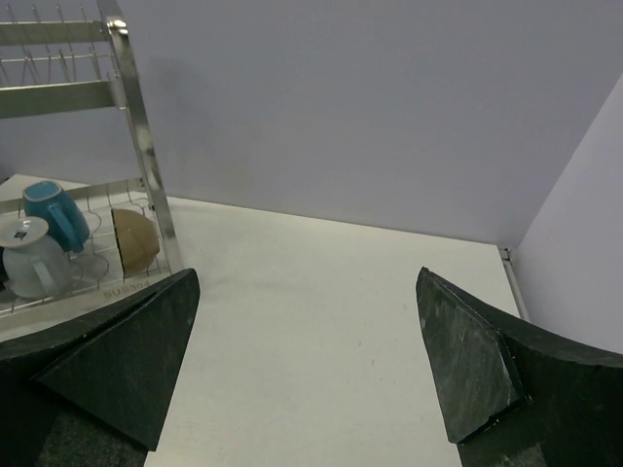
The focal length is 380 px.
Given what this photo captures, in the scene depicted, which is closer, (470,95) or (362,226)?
(470,95)

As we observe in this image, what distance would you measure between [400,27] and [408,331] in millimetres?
487

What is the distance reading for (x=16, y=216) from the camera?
0.708 m

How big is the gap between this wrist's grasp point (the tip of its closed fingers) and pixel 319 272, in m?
0.582

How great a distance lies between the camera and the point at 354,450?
0.499 m

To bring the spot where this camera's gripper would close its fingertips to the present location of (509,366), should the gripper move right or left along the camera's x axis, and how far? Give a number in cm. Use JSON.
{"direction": "right", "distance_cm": 4.3}

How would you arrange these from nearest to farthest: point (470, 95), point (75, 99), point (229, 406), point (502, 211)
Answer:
point (75, 99) < point (229, 406) < point (470, 95) < point (502, 211)

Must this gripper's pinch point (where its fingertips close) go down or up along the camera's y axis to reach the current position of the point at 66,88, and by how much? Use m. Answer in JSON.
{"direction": "up", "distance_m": 0.172}

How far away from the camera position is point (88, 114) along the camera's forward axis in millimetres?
759

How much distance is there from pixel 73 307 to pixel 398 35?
64.1cm

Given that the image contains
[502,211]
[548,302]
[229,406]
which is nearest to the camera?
[229,406]

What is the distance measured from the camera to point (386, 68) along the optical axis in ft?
2.053

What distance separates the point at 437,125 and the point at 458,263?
0.928 feet

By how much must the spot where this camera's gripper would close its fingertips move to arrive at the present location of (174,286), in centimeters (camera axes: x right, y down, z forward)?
(-4.2, 0.0, -2.3)

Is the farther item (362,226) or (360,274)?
(362,226)

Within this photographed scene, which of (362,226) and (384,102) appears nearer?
(384,102)

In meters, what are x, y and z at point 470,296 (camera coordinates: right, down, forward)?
(0.044, 0.019, 0.111)

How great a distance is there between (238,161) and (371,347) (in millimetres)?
445

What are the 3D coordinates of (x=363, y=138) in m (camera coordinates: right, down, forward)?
(0.083, -0.174, 0.713)

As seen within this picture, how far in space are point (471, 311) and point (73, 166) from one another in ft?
3.175

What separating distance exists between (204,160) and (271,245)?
0.739ft

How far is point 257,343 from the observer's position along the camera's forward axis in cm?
60.4

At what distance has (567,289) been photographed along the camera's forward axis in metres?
0.642

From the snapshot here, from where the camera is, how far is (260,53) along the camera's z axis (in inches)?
25.04

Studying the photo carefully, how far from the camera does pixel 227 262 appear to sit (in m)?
0.729

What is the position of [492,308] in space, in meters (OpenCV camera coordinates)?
(0.047, 0.021, 0.103)

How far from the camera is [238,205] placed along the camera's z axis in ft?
2.808
